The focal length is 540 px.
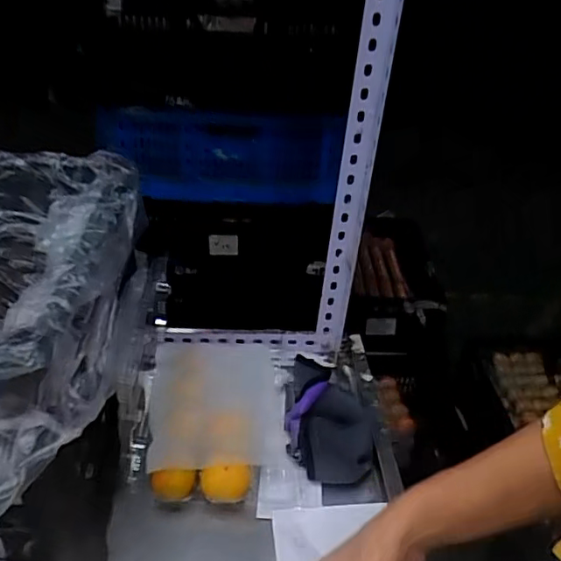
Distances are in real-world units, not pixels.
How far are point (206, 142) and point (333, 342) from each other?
0.589 meters

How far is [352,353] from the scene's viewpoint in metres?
0.747

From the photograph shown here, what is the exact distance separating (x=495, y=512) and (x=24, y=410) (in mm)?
352

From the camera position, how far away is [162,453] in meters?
0.555

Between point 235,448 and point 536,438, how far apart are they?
11.64 inches

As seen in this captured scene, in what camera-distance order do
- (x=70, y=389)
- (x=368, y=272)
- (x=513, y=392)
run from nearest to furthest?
1. (x=70, y=389)
2. (x=513, y=392)
3. (x=368, y=272)

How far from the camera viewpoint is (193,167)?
116.5 centimetres

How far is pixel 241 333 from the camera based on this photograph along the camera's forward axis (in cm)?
74.4

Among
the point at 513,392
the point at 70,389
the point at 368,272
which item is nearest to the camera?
the point at 70,389

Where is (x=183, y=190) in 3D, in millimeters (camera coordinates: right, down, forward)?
(-214, -198, 1191)

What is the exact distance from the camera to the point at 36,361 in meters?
0.332

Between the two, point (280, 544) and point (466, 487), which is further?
point (280, 544)

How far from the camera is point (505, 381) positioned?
58.96 inches

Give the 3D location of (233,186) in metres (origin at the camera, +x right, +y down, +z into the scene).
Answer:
(-0.104, -0.205, 1.190)

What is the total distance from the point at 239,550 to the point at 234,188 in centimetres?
80.9

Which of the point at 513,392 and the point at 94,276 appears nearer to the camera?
the point at 94,276

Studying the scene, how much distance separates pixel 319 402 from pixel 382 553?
23.0cm

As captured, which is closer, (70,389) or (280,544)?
(70,389)

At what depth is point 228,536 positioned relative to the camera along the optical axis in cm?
54.3

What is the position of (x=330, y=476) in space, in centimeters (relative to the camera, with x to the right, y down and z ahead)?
(5.4, 21.1, 58.7)

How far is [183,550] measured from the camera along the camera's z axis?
53.2 cm

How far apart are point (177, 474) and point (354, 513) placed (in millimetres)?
185

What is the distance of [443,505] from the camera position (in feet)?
1.403
